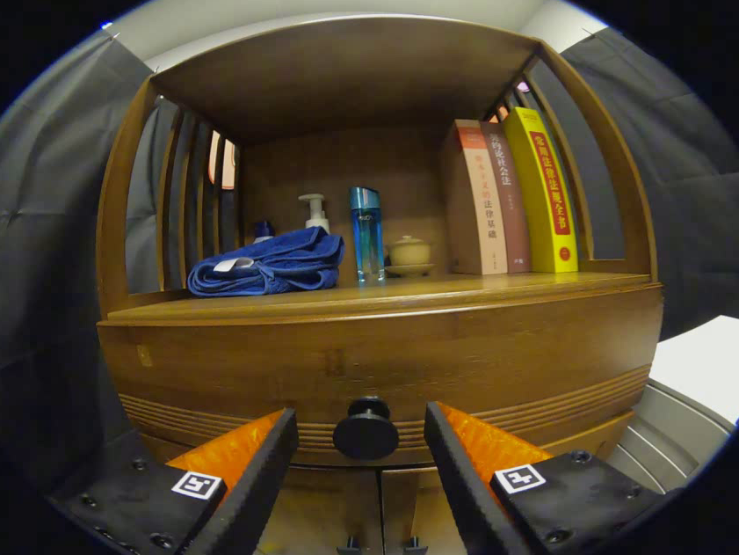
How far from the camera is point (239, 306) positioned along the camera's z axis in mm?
215

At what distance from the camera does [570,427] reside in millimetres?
182

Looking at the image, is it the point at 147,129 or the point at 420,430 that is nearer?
the point at 420,430

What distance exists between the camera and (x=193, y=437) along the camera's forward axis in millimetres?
193

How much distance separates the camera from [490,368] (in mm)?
195

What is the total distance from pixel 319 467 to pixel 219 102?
24.96 inches

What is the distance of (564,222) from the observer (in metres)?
0.32

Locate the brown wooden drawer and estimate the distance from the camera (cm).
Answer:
(380, 356), 19.5 cm

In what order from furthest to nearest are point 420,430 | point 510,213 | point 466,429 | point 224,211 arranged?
point 224,211
point 510,213
point 420,430
point 466,429

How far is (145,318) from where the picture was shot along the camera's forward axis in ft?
0.67

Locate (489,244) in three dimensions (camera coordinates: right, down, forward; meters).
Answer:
(0.174, -0.056, 0.390)

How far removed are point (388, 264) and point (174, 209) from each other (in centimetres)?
39.3

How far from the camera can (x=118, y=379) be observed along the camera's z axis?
19.8 centimetres

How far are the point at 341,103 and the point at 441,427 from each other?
60.7cm

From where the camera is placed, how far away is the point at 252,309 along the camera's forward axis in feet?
0.68

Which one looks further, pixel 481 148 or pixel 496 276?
pixel 481 148

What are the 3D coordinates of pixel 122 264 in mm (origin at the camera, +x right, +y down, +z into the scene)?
(-285, -25, 243)

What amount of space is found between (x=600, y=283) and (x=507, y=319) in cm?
10.5
